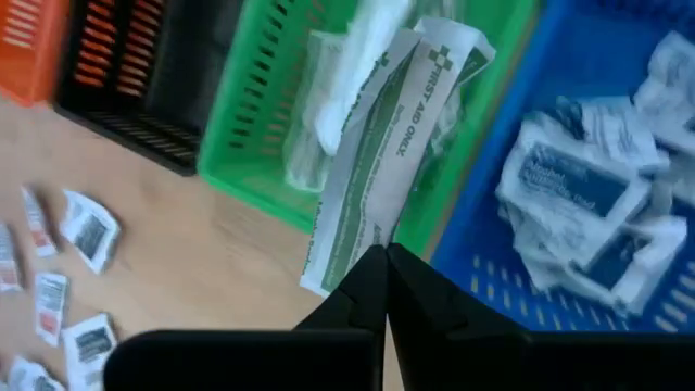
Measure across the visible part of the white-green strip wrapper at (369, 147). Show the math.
True span ≈ 2.6 cm
Opposite edges: (343, 134), (416, 172)
Span in the image = √((416 − 343)² + (172 − 134)²) = 82 px
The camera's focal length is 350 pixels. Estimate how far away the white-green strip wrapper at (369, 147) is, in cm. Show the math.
Depth = focal length × true span ÷ span in the image = 350 × 2.6 ÷ 82 = 11.1 cm
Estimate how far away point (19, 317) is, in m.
0.312
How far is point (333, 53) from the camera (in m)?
0.184
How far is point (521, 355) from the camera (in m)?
0.036
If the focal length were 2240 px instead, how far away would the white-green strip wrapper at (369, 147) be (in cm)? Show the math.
Depth = focal length × true span ÷ span in the image = 2240 × 2.6 ÷ 82 = 71.0 cm
